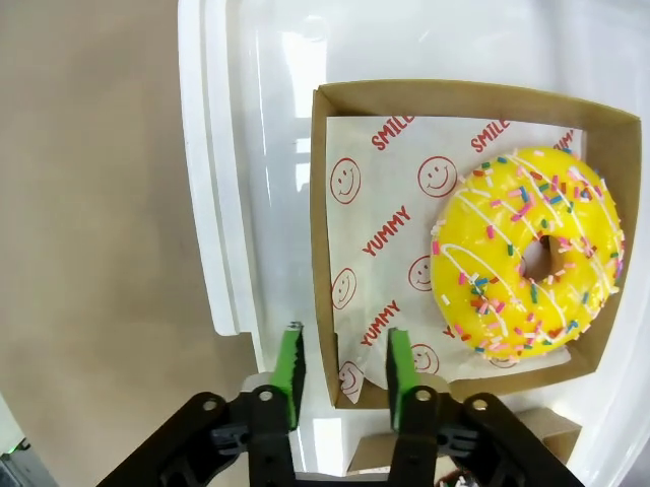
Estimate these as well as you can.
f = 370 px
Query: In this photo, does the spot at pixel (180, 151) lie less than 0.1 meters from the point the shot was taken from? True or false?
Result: False.
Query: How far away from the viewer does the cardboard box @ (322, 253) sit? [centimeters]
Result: Around 14.0 centimeters.
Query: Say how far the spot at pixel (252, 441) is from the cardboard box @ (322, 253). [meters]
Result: Around 0.075 meters.
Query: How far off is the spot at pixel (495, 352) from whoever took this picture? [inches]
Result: Around 5.5 inches.
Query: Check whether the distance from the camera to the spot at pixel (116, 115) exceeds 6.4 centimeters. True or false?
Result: True.
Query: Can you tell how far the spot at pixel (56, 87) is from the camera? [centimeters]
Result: Around 14.3 centimeters.
